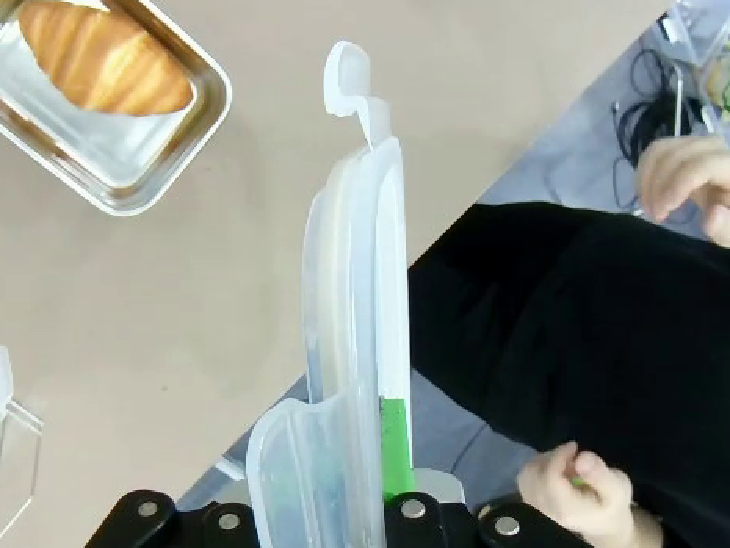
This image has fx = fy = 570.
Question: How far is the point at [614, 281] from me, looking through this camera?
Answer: 61.4 centimetres.

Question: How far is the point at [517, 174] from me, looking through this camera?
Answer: 172.9 centimetres.

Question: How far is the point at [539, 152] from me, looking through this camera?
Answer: 174.2 centimetres.

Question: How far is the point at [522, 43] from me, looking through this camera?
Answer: 53.7 centimetres.

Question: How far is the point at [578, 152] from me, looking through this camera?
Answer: 182.5 centimetres.

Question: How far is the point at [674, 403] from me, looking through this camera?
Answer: 50.1 centimetres.

